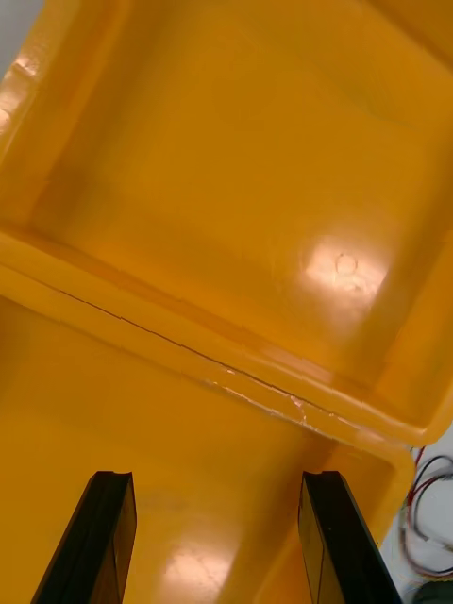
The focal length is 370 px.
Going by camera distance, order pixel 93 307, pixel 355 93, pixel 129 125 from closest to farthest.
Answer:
pixel 93 307, pixel 129 125, pixel 355 93

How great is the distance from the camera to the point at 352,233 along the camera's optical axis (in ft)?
0.989

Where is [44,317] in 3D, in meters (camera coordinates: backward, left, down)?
(-0.261, 0.122, 0.011)

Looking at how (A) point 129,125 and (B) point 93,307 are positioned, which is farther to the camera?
(A) point 129,125

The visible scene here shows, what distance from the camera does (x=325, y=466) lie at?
0.322m

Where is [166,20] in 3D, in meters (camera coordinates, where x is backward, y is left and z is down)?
(-0.253, 0.036, -0.194)

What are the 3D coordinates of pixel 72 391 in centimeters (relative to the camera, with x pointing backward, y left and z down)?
(-27.1, 10.7, 6.5)

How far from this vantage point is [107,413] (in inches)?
10.94

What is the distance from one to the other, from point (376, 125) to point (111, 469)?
13.40 inches

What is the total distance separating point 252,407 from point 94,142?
23.0 centimetres

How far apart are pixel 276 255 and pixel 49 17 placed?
0.198 meters

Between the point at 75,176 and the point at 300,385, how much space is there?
205 millimetres

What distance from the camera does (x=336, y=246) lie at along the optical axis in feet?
0.984

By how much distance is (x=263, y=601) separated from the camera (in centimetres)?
31.8

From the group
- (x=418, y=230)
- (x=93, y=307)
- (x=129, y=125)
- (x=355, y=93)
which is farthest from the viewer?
(x=418, y=230)

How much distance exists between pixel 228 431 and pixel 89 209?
0.200m

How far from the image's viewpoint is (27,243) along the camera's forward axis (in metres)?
0.197

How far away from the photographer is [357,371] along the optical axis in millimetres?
318

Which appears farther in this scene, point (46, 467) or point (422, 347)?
point (422, 347)

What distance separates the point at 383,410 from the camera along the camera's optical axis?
262 mm

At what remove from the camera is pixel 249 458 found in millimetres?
307

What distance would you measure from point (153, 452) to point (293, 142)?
26.1cm

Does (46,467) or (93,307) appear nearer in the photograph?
(93,307)
